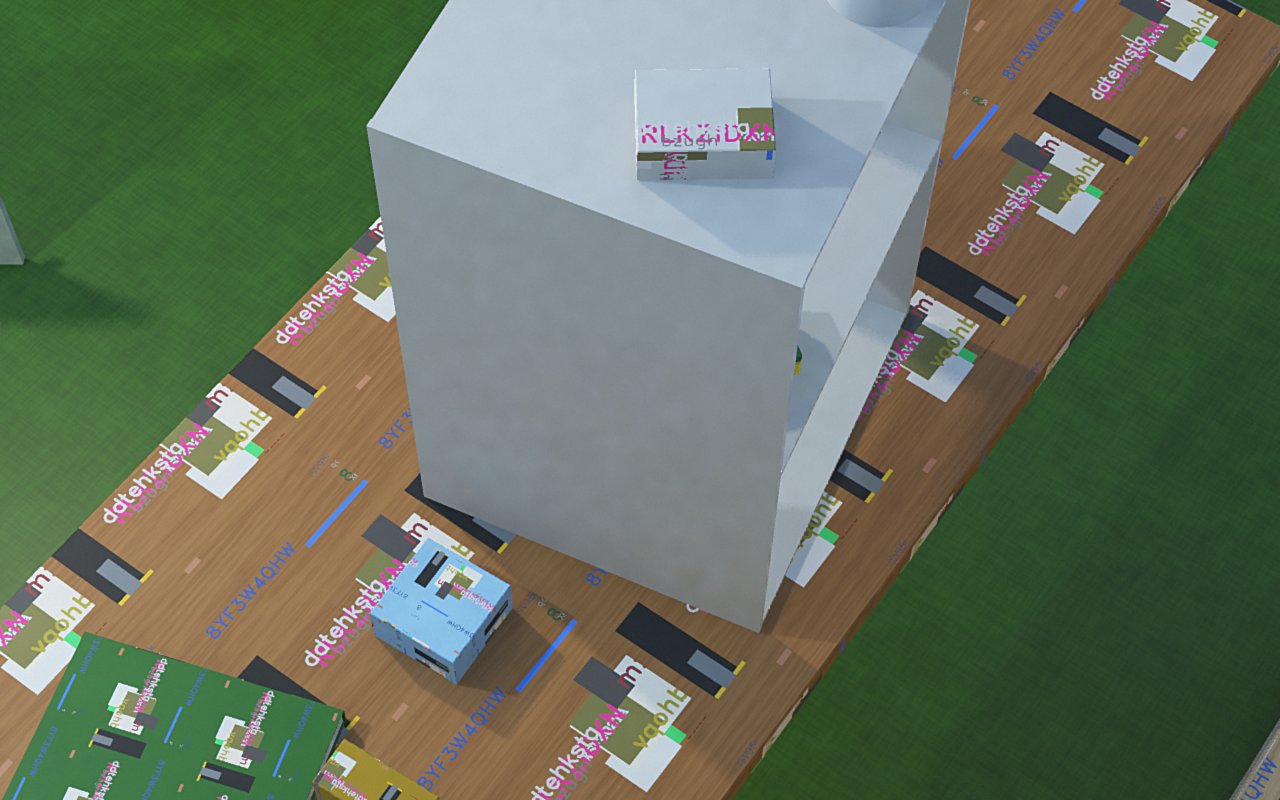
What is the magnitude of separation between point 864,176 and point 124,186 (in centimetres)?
166.8

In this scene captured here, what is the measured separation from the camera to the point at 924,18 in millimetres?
1566

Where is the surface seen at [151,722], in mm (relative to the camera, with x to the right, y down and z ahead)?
(-397, 262, 1824)

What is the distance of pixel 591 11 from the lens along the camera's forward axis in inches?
61.67

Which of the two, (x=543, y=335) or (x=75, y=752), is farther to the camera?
(x=75, y=752)

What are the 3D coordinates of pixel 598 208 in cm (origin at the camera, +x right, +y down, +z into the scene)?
(-2.7, -12.6, 147.8)

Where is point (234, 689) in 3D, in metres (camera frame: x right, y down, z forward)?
(-0.333, 0.237, 1.840)

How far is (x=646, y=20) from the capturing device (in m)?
1.563

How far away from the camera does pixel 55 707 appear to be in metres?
1.831

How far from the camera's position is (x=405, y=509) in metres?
1.951

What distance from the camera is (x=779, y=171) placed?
58.89 inches

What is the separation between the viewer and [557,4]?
1570 millimetres

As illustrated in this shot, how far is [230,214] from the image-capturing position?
317.7 cm

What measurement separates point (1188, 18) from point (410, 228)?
3.274 ft

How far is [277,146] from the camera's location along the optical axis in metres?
3.240

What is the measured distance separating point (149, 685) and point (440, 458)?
0.302 metres

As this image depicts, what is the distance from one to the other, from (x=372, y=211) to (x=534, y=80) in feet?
5.500

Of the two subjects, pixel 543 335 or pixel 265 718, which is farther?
pixel 265 718

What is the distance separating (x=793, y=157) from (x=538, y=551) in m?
0.553

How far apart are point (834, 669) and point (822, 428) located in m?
0.894
